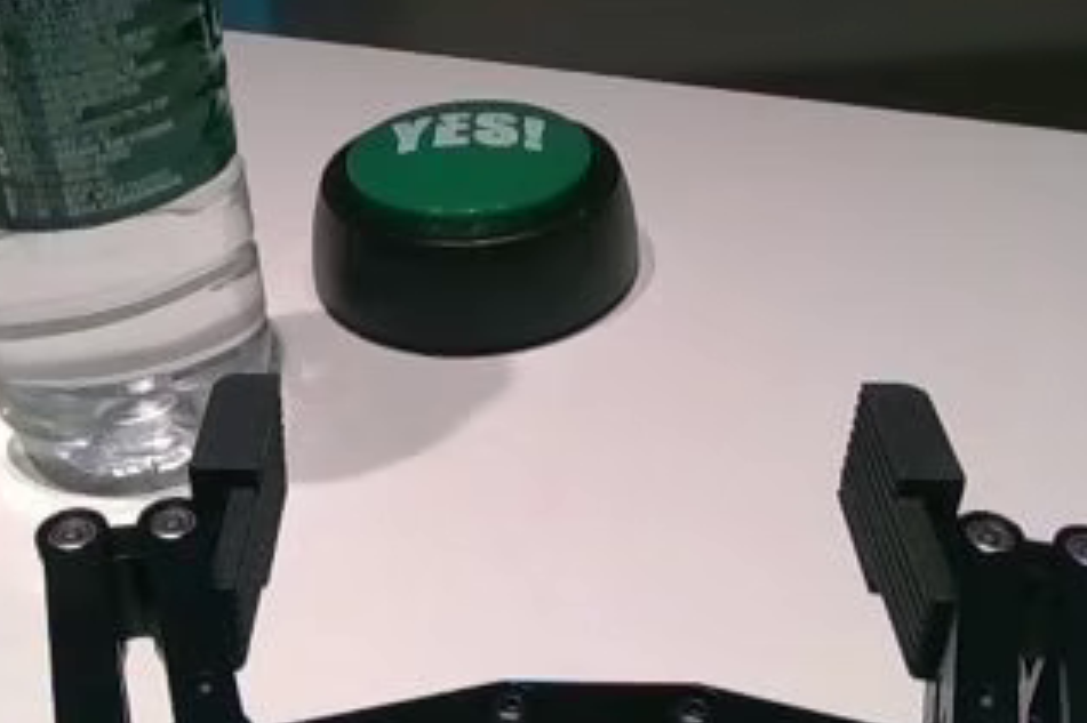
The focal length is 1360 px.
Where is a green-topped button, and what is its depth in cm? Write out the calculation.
Pixel: (474, 217)
Opposite edges: (317, 226), (632, 226)
Apparent span = 632 - 317 = 315 px
Actual span ≈ 8.1 cm
Depth = focal length · actual span / apparent span = 1360 · 8.1 / 315 = 35.0 cm
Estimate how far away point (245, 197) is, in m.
0.291
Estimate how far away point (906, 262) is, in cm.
35.8
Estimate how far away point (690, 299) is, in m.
0.350
